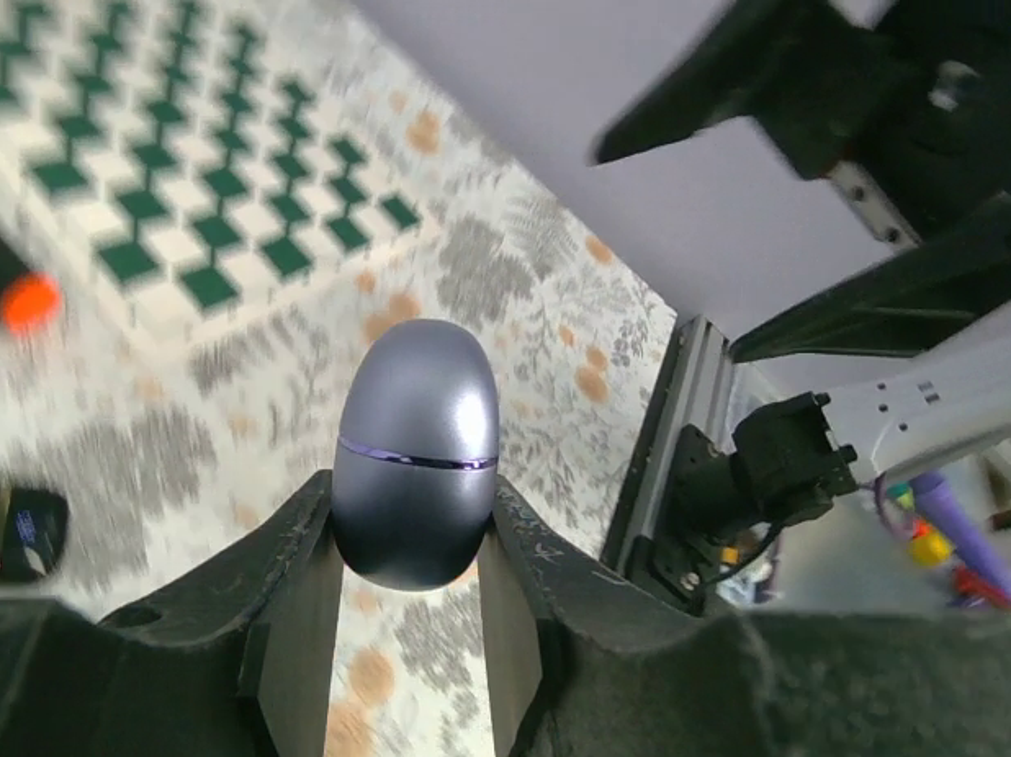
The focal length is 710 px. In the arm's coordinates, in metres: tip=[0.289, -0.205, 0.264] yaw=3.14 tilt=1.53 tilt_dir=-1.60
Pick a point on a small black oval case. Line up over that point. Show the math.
Small black oval case: at (13, 533)
Where the gripper would land: (132, 725)
Offset right in the image ≈ -0.074 m
Offset up in the image ≈ 0.068 m
Image right, in the arm's axes = (cos(yaw), sin(yaw)) = (cos(3.14), sin(3.14)) = (-1.000, 0.002)
Image up, in the arm's axes = (-sin(yaw), cos(yaw)) = (-0.002, -1.000)
Move = offset right * image right + offset up * image up = -0.074 * (-1.000, 0.002) + 0.068 * (-0.002, -1.000) = (0.074, -0.068) m
New position = tip + move = (0.289, -0.205) + (0.074, -0.068) = (0.363, -0.273) m
Distance to move = sqrt(0.074^2 + (-0.068)^2) = 0.100 m
Already lined up (within 0.02 m)? 0.100 >= 0.02, so no
